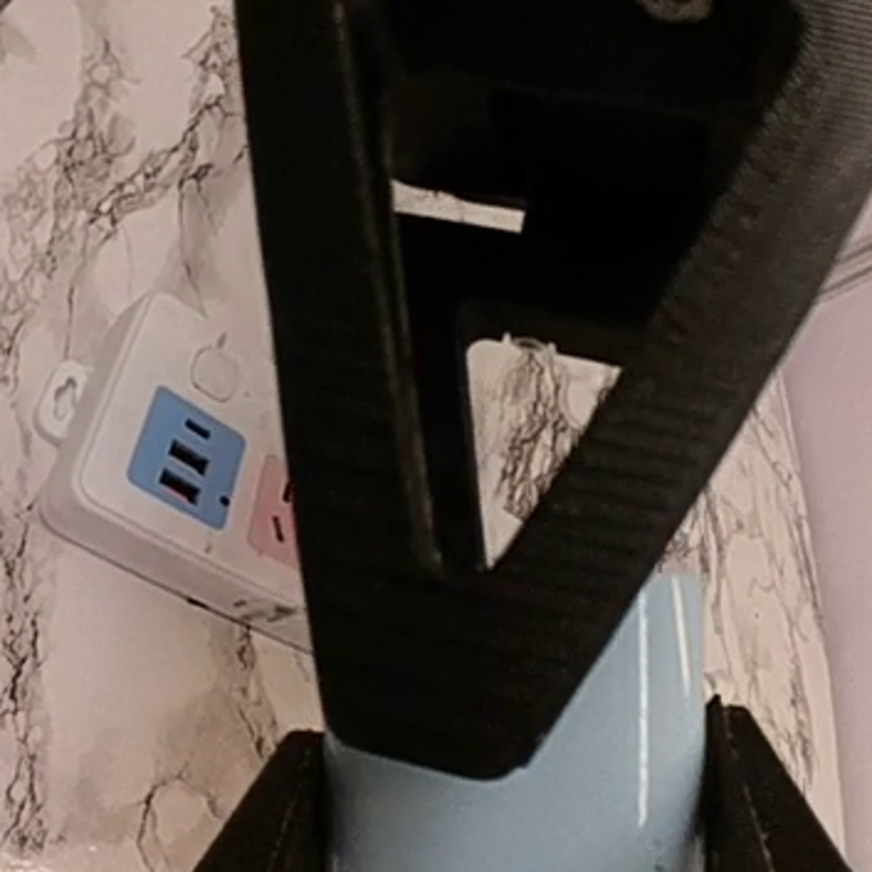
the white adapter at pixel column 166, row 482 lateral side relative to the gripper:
left
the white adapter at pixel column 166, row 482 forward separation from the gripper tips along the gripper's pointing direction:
12.5 cm
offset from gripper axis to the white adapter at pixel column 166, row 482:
left 9.0 cm, down 4.8 cm
